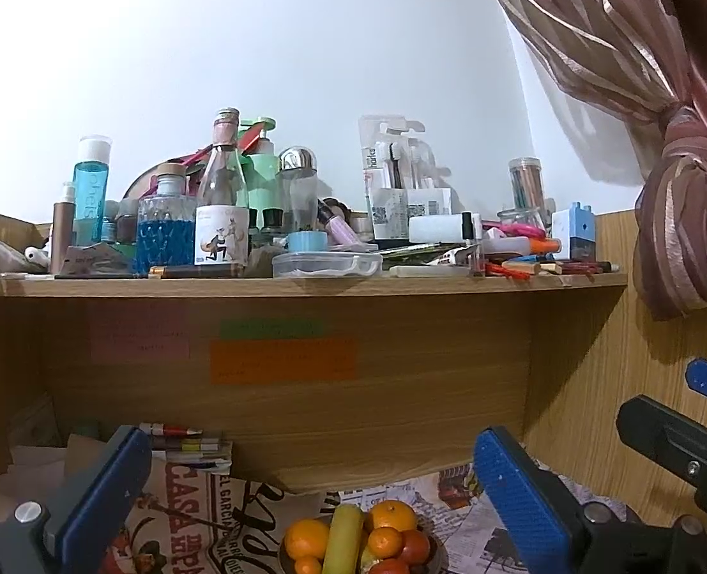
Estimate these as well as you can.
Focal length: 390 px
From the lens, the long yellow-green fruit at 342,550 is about 13.7 inches away.
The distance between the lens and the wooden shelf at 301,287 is 12.6 inches.
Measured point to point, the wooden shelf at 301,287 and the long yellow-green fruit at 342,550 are 11.1 inches apart.
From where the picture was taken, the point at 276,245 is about 14.2 inches away.
